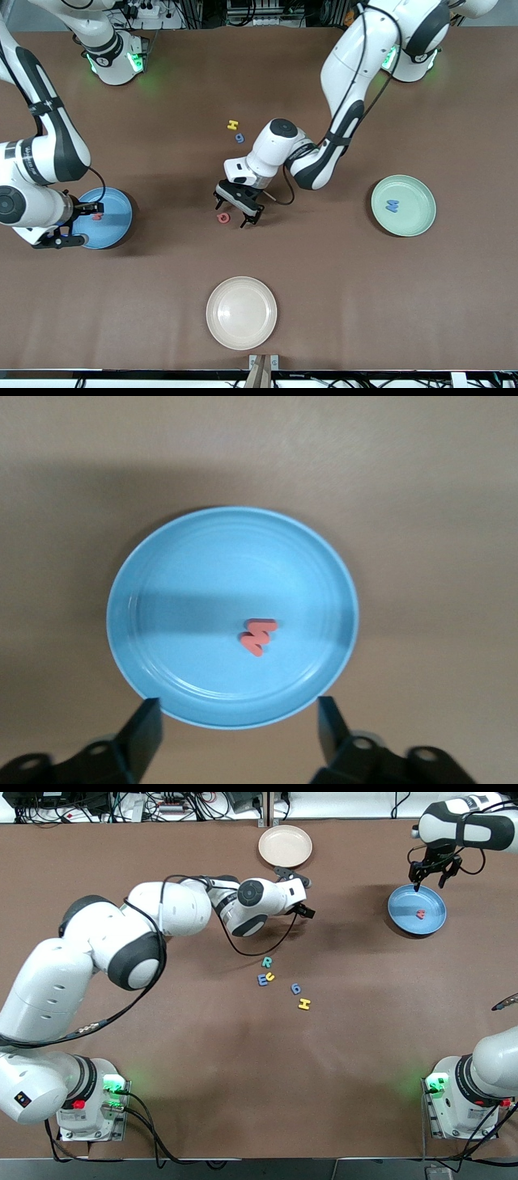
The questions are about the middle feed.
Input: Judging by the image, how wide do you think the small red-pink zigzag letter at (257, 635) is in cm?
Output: Around 2.4 cm
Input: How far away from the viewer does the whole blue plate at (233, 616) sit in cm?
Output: Around 26.0 cm
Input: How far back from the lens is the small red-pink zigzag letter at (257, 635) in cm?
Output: Around 26.4 cm
